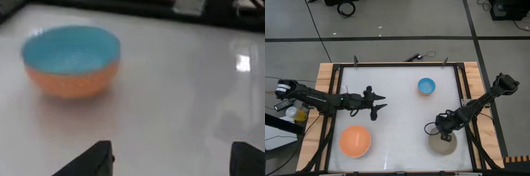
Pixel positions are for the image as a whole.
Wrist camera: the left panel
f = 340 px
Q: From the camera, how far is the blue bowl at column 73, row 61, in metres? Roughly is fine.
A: 0.47 metres
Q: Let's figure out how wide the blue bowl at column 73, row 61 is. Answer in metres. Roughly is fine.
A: 0.12 metres
